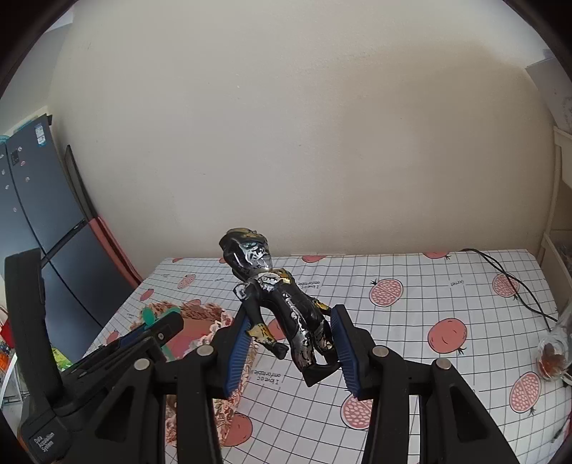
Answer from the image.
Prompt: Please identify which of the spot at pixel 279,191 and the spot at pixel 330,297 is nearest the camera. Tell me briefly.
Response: Pretty sure it's the spot at pixel 330,297.

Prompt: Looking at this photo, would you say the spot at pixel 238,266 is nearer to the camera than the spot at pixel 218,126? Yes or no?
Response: yes

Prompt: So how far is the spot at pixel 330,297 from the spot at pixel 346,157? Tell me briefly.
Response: My estimate is 0.290 metres.

